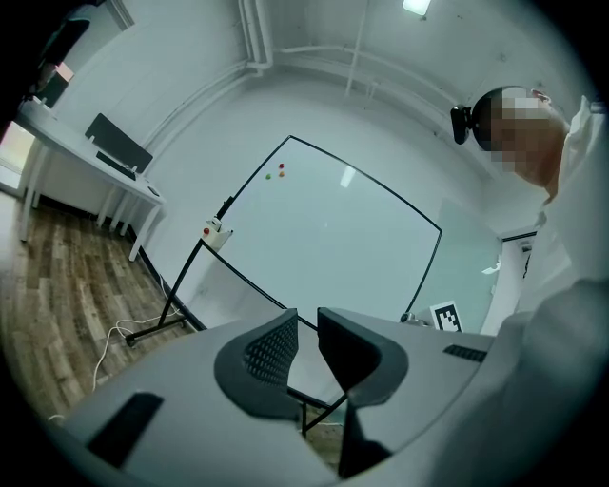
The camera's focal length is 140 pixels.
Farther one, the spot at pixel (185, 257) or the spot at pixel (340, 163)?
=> spot at pixel (185, 257)
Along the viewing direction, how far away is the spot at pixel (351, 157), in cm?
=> 122
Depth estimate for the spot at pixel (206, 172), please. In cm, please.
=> 126
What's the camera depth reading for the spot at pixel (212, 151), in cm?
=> 131
